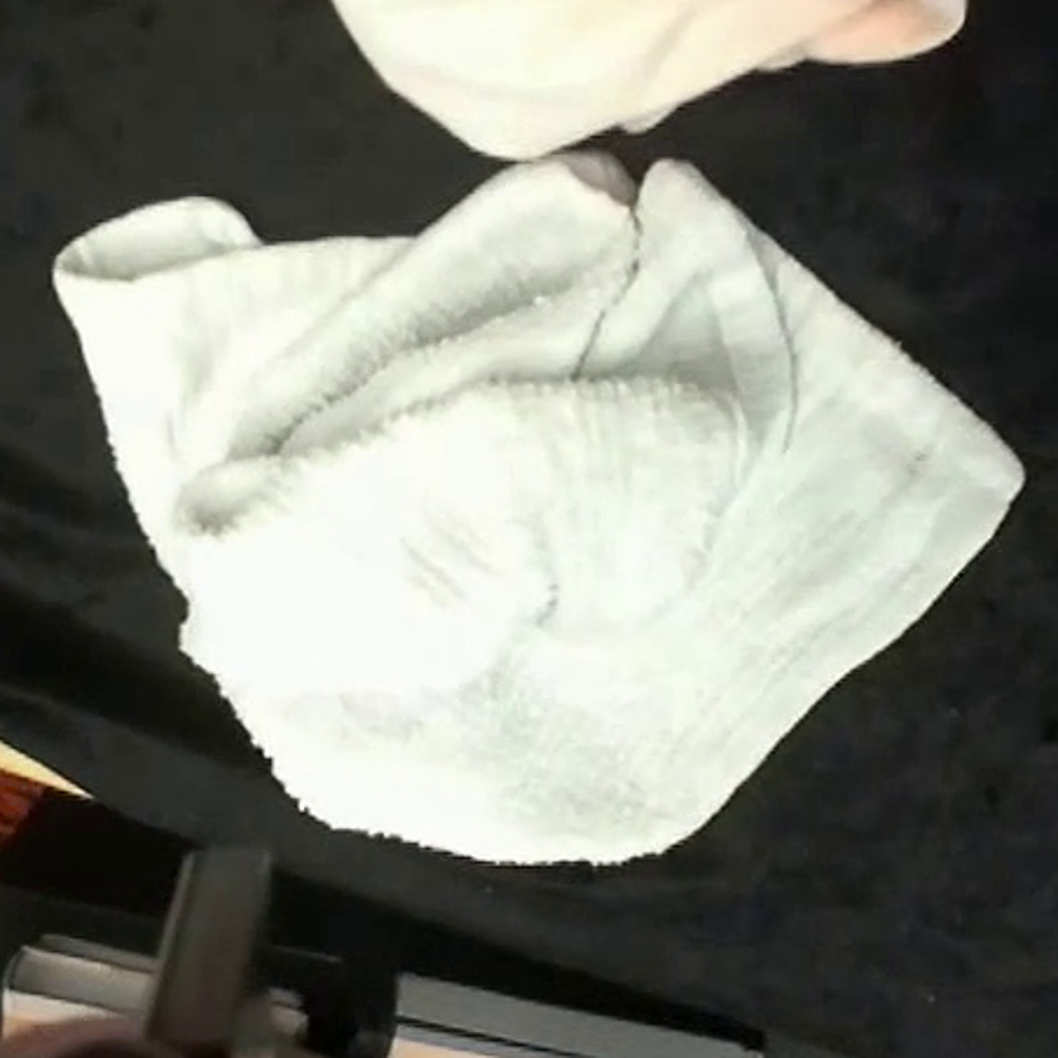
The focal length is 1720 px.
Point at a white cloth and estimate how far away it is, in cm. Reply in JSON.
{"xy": [553, 481], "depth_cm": 37.9}
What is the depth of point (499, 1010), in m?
1.028
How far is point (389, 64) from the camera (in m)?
0.350
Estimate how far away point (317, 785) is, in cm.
47.1
